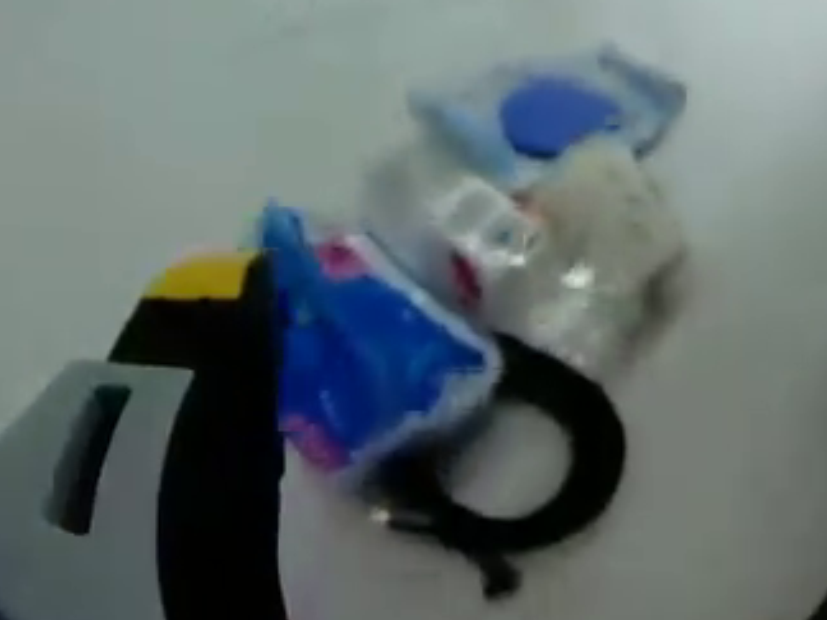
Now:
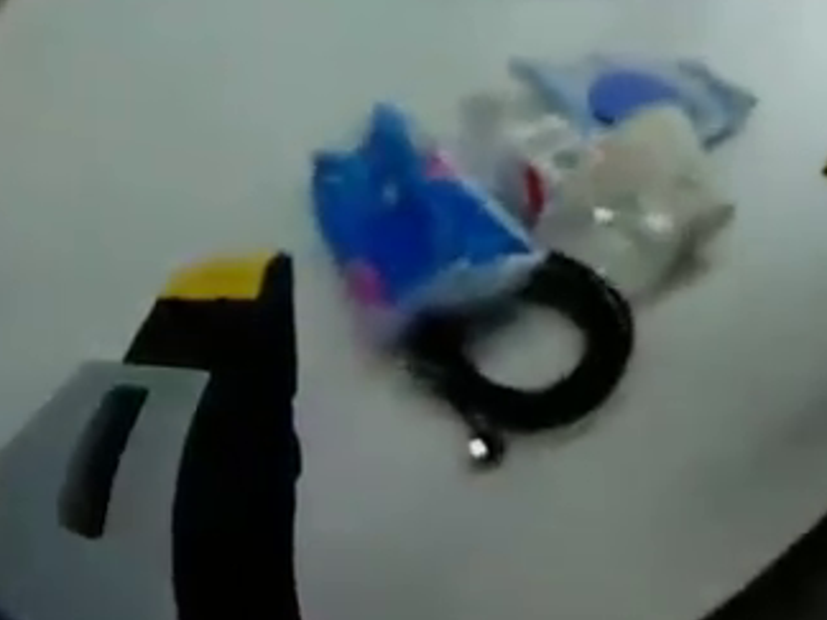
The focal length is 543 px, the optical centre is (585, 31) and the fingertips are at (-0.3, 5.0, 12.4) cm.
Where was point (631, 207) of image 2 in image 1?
[580, 268]
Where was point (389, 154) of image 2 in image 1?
[291, 271]
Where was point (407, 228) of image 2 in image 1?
[340, 370]
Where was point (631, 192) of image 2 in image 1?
[578, 254]
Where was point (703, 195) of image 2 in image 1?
[656, 245]
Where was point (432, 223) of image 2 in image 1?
[365, 364]
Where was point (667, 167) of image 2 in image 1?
[611, 213]
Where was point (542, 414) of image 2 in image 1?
[545, 529]
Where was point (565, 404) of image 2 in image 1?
[567, 516]
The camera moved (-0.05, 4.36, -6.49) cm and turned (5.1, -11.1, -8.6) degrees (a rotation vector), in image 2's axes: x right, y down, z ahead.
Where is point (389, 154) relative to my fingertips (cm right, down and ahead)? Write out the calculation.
In image 1: (291, 271)
Lens distortion: too large to triangulate
Estimated depth ≈ 28.6 cm
Right of the camera ≈ -11.1 cm
Down from the camera ≈ 6.9 cm
Offset = (right, down, depth) - fingertips = (-11.1, 6.9, 28.6) - (-0.3, 5.0, 12.4) = (-10.8, 1.9, 16.2) cm
Is that point where the fingertips would close? no
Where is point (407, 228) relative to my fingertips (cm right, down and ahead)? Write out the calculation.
In image 1: (340, 370)
Lens distortion: too large to triangulate
Estimated depth ≈ 24.7 cm
Right of the camera ≈ -8.9 cm
Down from the camera ≈ 9.8 cm
Offset = (right, down, depth) - fingertips = (-8.9, 9.8, 24.7) - (-0.3, 5.0, 12.4) = (-8.6, 4.8, 12.3) cm
Is that point where the fingertips would close? no
